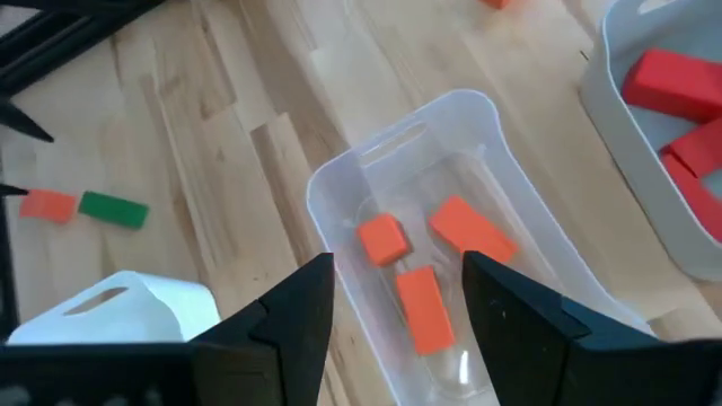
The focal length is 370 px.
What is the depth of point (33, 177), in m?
0.43
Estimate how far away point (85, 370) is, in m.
0.04
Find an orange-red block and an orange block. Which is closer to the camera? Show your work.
Orange-red block: pixel (49, 204), depth ≈ 38.4 cm
Orange block: pixel (472, 235), depth ≈ 26.5 cm
Depths: 26.5 < 38.4
Closer to the camera: orange block
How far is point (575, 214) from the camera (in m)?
0.28
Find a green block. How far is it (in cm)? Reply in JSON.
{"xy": [116, 210], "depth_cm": 38.0}
